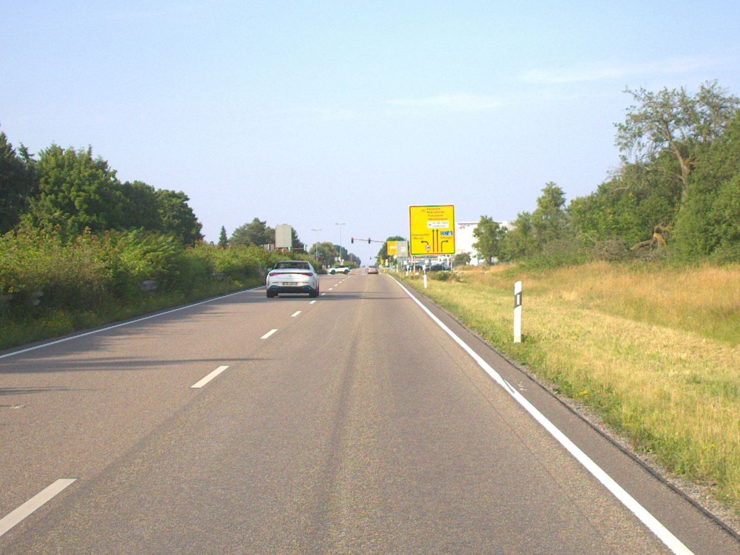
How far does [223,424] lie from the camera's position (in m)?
15.6

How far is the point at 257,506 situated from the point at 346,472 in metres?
1.64

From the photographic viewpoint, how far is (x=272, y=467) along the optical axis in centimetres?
1250

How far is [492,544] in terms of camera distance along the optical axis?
9179 mm

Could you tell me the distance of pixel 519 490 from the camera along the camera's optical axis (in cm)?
1127

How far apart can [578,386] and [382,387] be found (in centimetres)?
229

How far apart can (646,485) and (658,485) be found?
8 centimetres

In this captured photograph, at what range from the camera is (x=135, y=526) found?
9706 millimetres

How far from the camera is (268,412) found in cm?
1674

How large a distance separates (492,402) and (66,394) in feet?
15.5

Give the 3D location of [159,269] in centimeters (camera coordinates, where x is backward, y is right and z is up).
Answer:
(-4950, -614, 23)

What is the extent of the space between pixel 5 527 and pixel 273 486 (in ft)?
7.68

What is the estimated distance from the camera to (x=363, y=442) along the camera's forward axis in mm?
14127

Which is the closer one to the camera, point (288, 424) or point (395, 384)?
point (288, 424)

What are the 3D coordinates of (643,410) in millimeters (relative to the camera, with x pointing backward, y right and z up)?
(-15849, 2559, -1243)

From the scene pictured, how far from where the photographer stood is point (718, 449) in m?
12.7

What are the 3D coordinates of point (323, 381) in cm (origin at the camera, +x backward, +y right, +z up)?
(-2074, -56, -126)

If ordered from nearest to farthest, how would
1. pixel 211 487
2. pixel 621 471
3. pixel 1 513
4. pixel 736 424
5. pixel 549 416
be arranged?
1. pixel 1 513
2. pixel 211 487
3. pixel 621 471
4. pixel 736 424
5. pixel 549 416

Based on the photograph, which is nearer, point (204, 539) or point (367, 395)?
point (204, 539)

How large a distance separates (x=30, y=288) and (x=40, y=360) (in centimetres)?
707

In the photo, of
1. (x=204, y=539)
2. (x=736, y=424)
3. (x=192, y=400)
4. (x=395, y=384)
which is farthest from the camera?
(x=395, y=384)

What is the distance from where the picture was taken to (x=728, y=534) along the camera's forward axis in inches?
371

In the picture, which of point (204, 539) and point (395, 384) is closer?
point (204, 539)
